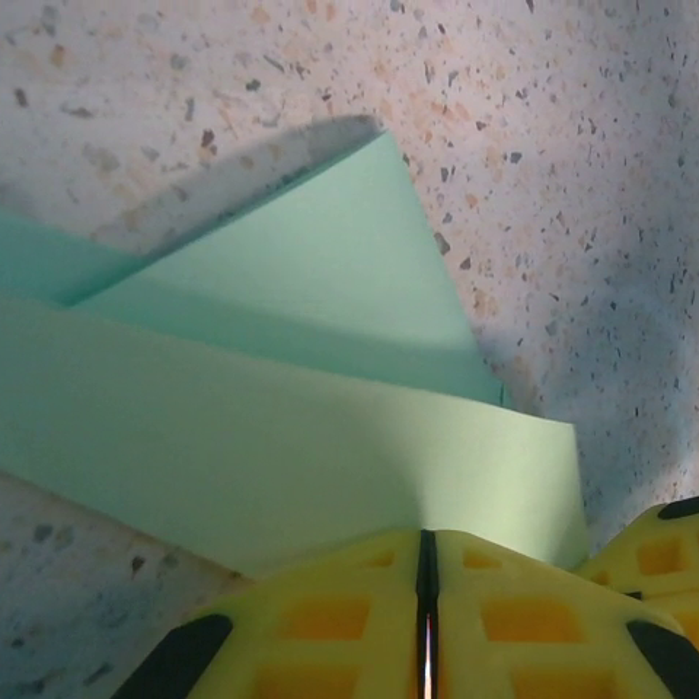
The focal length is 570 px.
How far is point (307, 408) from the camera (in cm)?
7.8
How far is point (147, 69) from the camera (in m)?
0.069
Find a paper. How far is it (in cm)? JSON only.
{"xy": [251, 462], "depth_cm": 7.5}
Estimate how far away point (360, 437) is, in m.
0.084
